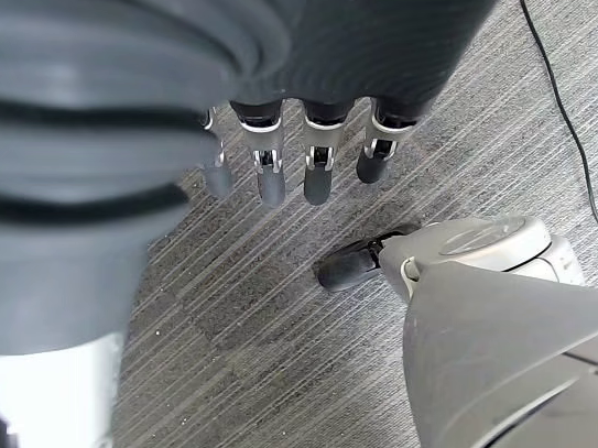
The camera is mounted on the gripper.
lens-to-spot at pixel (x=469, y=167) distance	566mm
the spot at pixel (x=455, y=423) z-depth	93mm
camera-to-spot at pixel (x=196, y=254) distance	623mm
